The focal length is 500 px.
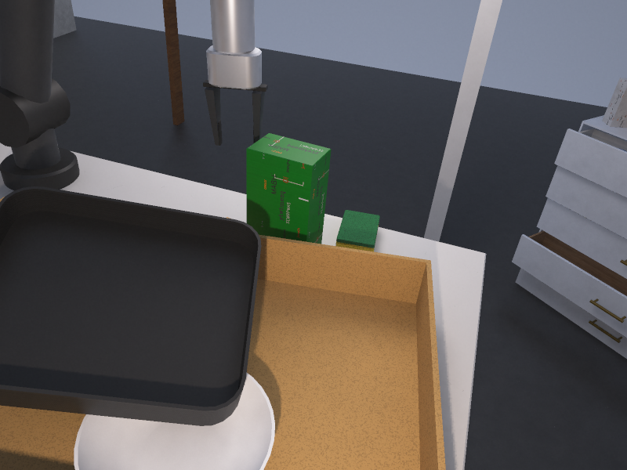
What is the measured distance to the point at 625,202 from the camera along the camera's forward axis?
1.739 metres

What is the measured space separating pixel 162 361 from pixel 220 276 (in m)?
0.121

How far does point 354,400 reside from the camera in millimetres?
556

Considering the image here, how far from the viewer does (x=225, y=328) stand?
0.552m

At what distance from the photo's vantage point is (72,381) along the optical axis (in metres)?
0.481

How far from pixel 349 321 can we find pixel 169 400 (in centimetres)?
25.6

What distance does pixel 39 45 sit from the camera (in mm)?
751

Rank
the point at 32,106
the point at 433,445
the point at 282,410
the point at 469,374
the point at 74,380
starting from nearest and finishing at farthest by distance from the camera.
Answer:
the point at 433,445, the point at 74,380, the point at 282,410, the point at 469,374, the point at 32,106

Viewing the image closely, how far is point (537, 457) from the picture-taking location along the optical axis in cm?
154.5

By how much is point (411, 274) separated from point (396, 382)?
0.500 ft

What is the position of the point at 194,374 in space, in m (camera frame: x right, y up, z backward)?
(-0.121, -0.142, -0.512)

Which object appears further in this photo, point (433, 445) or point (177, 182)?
point (177, 182)

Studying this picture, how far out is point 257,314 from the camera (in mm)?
656

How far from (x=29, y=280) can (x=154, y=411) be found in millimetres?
206

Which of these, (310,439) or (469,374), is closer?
(310,439)

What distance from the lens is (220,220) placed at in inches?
23.52

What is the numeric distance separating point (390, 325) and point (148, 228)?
0.330m

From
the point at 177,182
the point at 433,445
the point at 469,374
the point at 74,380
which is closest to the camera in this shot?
the point at 433,445

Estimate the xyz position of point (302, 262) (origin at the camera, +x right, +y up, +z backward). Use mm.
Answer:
(-14, -37, -687)

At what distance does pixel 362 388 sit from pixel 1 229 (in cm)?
43.5

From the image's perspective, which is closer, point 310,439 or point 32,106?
point 310,439

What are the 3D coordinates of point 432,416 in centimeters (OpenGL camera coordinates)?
(11.2, -17.1, -47.4)

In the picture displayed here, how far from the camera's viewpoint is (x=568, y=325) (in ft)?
6.736
